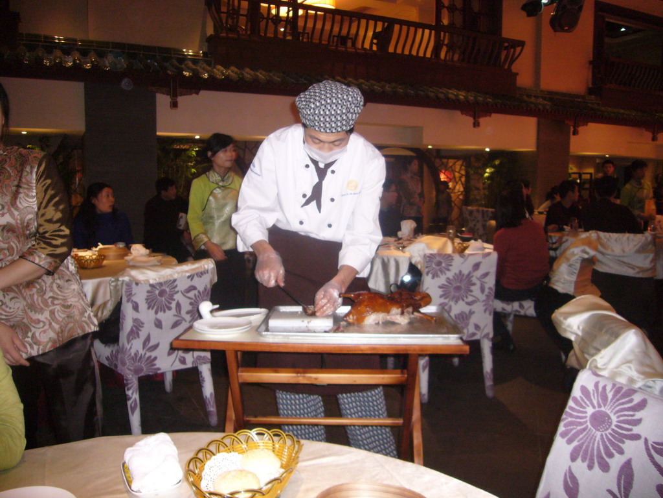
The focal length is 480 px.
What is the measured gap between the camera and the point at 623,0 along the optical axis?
11625 millimetres

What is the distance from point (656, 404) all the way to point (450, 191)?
10.3 meters

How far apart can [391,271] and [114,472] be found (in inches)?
134

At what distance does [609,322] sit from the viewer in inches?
42.6

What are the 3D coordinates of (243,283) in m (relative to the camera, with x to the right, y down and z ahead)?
(-0.75, 0.29, 4.02)

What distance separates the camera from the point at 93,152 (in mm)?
6680

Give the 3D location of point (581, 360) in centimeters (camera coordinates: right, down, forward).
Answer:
(63, 28, 121)

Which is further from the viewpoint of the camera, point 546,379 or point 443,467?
point 546,379

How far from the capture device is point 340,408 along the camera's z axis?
1.95 metres

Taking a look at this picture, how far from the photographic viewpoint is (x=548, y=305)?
359cm

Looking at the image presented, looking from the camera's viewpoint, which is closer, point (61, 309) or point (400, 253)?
point (61, 309)

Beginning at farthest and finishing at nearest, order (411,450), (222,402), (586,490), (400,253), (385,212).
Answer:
(385,212) → (400,253) → (222,402) → (411,450) → (586,490)

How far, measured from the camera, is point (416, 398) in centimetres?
170

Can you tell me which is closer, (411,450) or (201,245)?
(411,450)

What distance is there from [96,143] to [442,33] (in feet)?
23.7

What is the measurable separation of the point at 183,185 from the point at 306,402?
716cm

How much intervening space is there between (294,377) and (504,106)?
8.71 meters

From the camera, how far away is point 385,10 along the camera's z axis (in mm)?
11094

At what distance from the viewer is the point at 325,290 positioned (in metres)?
1.59

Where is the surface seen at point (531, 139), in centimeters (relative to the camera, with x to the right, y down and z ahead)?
(435, -237, 1036)

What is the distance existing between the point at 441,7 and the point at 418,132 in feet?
10.2

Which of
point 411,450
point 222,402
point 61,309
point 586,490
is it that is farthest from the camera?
point 222,402

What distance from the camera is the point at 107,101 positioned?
670cm
